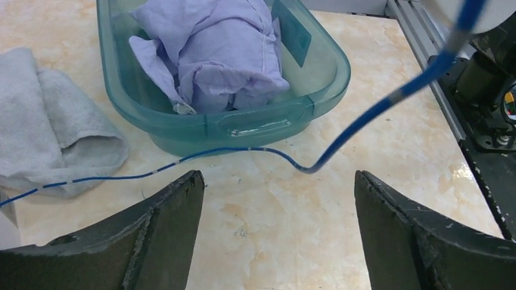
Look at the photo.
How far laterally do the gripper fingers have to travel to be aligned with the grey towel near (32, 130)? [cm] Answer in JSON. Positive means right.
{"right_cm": -23.7}

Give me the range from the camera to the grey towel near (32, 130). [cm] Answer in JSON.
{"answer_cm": 31.2}

